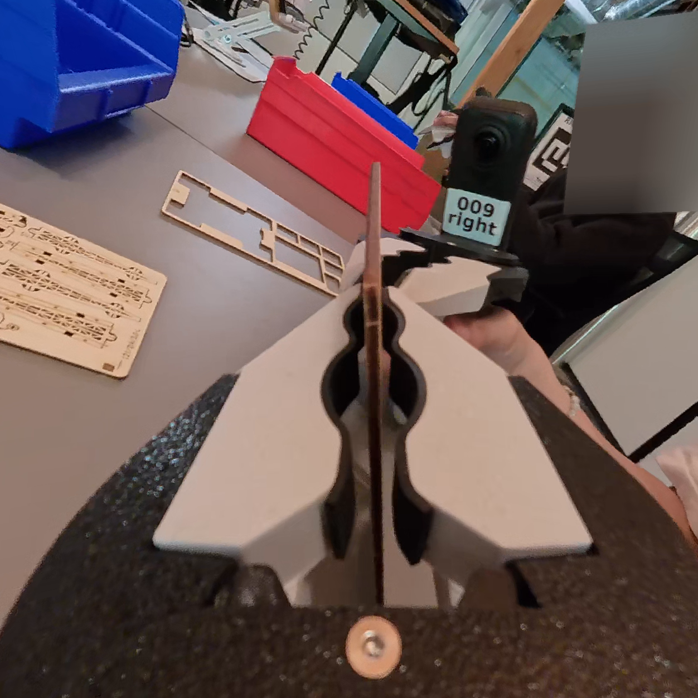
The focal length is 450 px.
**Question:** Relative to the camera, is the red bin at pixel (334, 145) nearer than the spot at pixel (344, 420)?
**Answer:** nope

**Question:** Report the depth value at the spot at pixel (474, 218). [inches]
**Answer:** 11.0

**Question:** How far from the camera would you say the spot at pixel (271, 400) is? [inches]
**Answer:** 3.6

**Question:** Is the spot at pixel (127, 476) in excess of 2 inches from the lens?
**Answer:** yep

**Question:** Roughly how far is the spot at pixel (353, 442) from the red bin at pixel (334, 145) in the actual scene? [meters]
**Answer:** 0.496

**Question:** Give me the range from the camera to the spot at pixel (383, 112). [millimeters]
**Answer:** 1192

